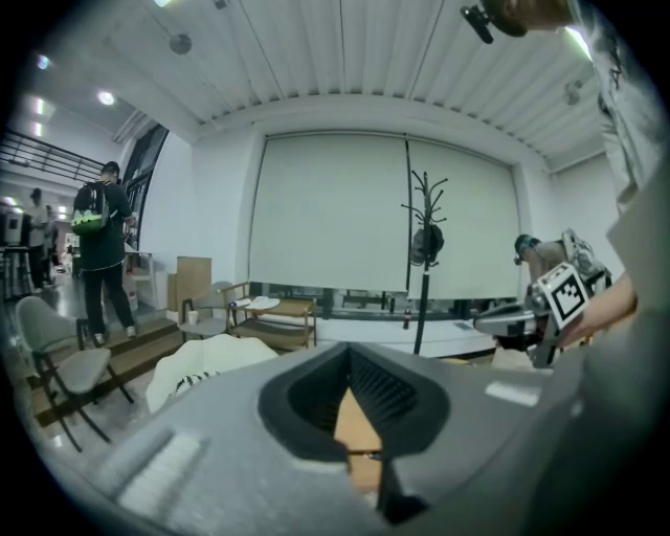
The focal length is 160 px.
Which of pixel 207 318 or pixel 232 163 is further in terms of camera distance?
pixel 232 163

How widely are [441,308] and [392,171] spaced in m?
1.670

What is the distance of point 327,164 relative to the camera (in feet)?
5.101

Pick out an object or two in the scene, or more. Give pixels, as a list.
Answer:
- wooden table [361, 441]

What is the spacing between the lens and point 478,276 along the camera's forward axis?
1489 millimetres

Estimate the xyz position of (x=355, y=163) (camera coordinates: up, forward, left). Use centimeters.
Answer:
(107.6, 153.8, -14.8)

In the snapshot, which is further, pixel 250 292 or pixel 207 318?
pixel 250 292

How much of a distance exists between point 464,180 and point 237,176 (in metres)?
2.592

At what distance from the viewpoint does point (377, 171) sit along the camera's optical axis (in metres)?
1.528

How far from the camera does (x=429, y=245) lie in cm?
100.7

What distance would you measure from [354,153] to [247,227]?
1430 millimetres

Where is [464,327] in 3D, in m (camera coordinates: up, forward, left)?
(-0.703, 1.407, -1.343)

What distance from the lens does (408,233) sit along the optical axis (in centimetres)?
152.6

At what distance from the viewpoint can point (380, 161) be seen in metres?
1.522

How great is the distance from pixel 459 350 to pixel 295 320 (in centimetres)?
173.0

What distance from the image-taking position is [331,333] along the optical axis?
55.46 inches

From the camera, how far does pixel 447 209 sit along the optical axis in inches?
58.85
